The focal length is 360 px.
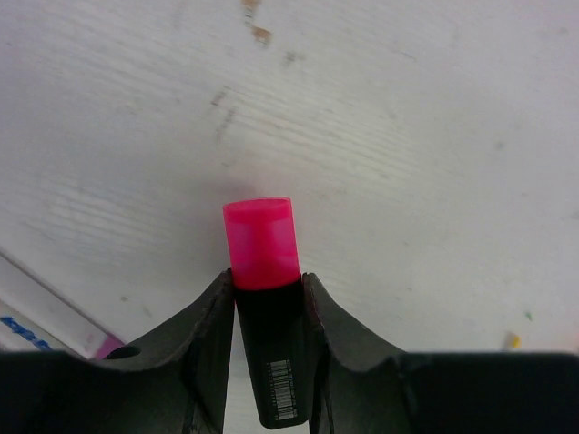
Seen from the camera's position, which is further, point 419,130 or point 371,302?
point 371,302

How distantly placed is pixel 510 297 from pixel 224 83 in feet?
0.672

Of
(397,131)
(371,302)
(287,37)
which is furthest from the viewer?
(371,302)

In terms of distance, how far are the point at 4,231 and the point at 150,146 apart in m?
0.070

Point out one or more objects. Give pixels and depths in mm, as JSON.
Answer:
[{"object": "stubby black highlighter", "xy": [277, 363], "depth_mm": 147}]

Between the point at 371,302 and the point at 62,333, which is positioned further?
the point at 371,302

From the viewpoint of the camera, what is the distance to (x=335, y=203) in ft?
0.571

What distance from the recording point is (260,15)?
0.146 m

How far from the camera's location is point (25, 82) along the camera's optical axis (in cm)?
13.5

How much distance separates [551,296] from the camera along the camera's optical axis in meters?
0.221

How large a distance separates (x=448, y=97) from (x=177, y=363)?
0.169 meters

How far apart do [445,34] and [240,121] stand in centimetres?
10.4

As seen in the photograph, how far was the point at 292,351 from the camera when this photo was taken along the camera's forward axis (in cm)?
14.7

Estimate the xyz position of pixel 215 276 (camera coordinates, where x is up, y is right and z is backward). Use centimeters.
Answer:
(-2.8, -3.6, -17.1)

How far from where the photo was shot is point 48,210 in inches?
5.82

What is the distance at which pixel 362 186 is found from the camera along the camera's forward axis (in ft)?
0.572

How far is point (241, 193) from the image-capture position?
163 millimetres

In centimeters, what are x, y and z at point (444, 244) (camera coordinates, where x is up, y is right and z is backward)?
(-1.5, 8.5, -19.3)
